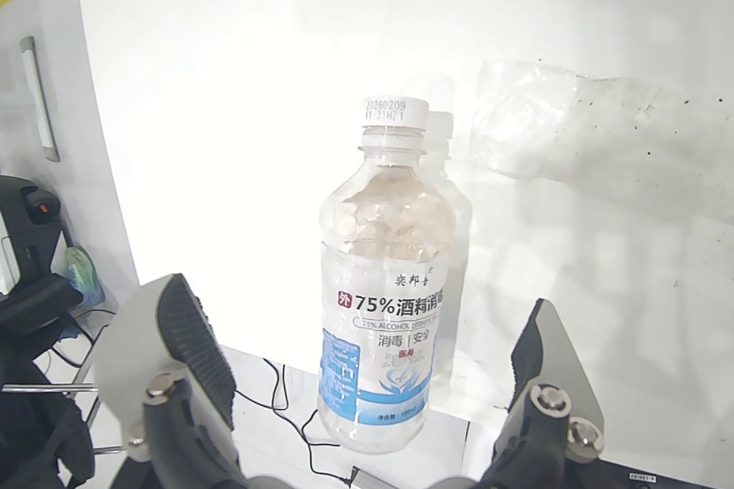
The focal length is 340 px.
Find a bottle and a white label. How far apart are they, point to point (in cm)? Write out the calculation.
Bottle: at (386, 224), depth ≈ 14.8 cm
White label: at (380, 306), depth ≈ 15.2 cm
Gap in the image plane ≈ 3.6 cm
Depth gap = 15.2 - 14.8 = 0.4 cm
Total distance = √(gap in the image plane² + depth gap²) = √(3.6² + 0.4²) = 3.6 cm
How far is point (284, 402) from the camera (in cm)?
123.2
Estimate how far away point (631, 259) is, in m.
0.15
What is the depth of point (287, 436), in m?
1.29
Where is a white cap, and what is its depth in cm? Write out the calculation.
Location: (392, 111)
Opposite edges: (364, 110), (428, 114)
Size in pixels = √((428 - 364)² + (114 - 110)²) = 64 px
Real size ≈ 2.8 cm
Depth = focal length × real size / size in pixels = 340 × 2.8 / 64 = 14.9 cm
